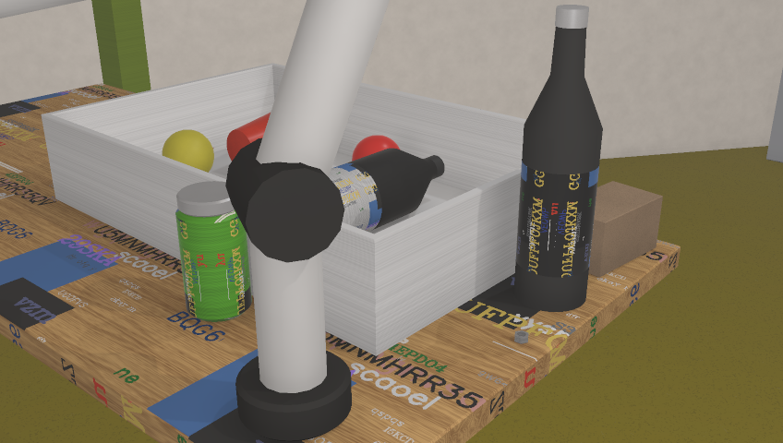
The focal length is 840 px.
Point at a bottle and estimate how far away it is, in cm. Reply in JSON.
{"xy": [559, 177], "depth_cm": 80.7}
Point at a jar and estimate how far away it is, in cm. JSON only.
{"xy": [212, 253], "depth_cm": 81.3}
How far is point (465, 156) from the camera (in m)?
1.156
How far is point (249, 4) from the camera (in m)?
3.224
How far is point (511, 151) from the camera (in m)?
1.101
